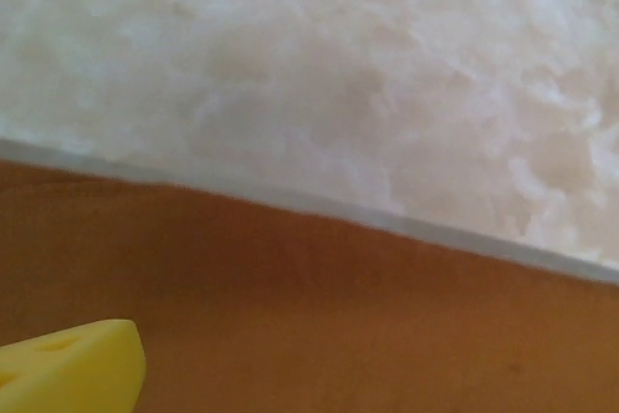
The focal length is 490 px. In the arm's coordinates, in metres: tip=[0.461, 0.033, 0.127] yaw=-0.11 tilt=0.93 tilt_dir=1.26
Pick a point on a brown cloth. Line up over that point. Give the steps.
Brown cloth: pixel (366, 340)
Going straight down, the gripper lands at: (318, 373)
Gap right in the picture ≈ 0.018 m
Gap up in the picture ≈ 0.013 m
Picture right, in the arm's axes = (cos(yaw), sin(yaw)) = (cos(-0.11), sin(-0.11)) = (0.994, -0.110)
Picture up, in the arm's axes = (-sin(yaw), cos(yaw)) = (0.110, 0.994)
Move = gap right × picture right + gap up × picture up = 0.018 × (0.994, -0.110) + 0.013 × (0.110, 0.994) = (0.019, 0.011) m
Target = tip + move = (0.461, 0.033) + (0.019, 0.011) = (0.480, 0.044) m
Length of the move = √(0.019² + 0.011²) = 0.022 m
Already lined up (within 0.02 m)? 0.022 ≥ 0.02, so no
